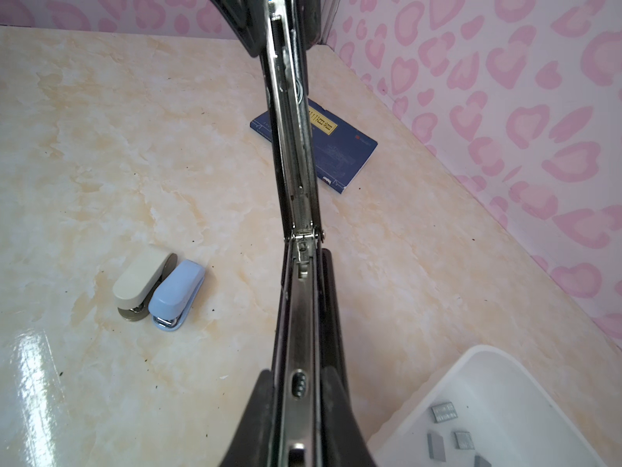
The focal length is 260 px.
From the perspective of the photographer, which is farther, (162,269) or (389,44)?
(389,44)

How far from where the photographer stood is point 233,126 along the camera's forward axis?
414 mm

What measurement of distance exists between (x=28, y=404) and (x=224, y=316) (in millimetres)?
149

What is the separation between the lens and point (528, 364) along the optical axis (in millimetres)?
352

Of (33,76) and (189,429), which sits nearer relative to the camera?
(189,429)

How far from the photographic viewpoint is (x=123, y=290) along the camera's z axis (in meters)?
0.20

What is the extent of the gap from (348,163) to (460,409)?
0.33 meters

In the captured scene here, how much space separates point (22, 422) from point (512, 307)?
0.55m

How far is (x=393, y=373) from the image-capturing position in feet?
0.94

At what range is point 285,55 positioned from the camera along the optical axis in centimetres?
13.1

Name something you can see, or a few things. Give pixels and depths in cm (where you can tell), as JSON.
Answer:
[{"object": "hinge", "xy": [303, 236]}, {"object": "blue book", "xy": [343, 154], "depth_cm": 44.8}]

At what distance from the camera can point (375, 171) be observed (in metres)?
0.47

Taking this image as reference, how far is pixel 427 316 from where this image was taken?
340mm

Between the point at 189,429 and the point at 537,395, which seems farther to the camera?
the point at 537,395

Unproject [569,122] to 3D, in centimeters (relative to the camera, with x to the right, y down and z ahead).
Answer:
(39.7, -16.2, 43.1)

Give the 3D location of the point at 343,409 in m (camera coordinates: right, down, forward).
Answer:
(0.008, 0.041, 0.066)

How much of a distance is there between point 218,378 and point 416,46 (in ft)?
2.22

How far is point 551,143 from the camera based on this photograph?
453mm
